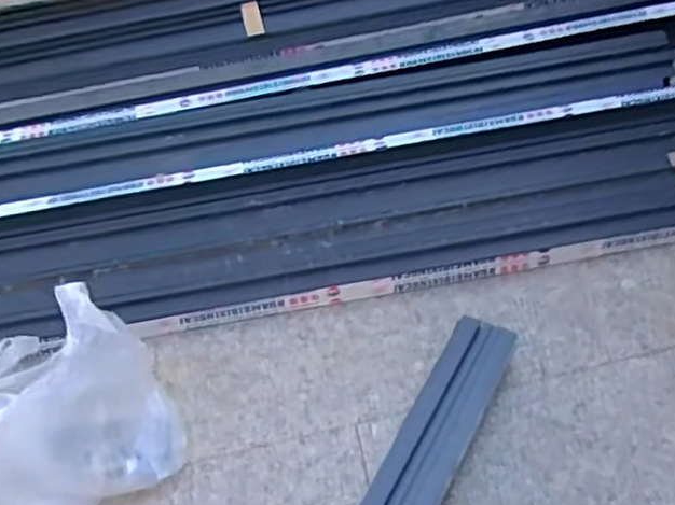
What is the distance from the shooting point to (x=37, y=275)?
129.7cm

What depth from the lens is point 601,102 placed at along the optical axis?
4.483 feet

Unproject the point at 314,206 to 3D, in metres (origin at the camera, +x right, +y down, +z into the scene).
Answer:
(-0.039, -0.079, 1.313)

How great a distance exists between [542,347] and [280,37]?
1.01m

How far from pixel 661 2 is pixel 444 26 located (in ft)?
1.56

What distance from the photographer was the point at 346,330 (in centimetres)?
117.2

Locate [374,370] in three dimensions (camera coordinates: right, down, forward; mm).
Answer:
(59, 187, 1109)

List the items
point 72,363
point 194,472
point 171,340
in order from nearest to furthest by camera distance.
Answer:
point 72,363
point 194,472
point 171,340

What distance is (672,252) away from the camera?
1182 mm

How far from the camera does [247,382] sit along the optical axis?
3.710 ft

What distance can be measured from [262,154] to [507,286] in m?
0.53

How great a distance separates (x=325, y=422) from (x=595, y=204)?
1.954 ft

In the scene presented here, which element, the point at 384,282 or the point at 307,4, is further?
the point at 307,4

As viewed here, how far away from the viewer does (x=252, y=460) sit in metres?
1.03

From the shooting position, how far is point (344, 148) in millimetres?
1372

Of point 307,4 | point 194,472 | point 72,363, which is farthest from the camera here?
point 307,4

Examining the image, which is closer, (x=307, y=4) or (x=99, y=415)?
(x=99, y=415)

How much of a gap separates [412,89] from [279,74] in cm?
29.1

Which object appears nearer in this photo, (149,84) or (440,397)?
(440,397)

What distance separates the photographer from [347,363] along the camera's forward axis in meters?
1.13

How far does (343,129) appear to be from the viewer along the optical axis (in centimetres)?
141.0

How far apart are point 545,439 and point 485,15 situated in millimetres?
1019

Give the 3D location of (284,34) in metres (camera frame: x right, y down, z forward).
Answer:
(-0.116, -0.492, 1.737)
